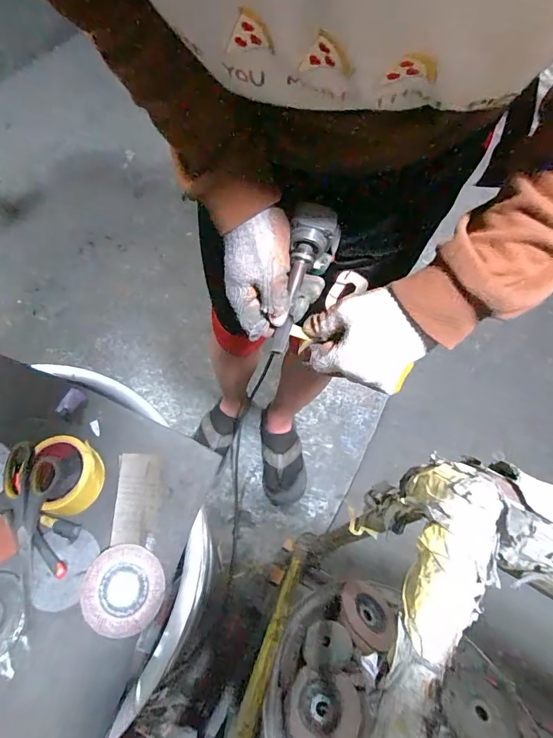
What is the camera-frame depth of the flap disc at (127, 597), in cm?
46.1
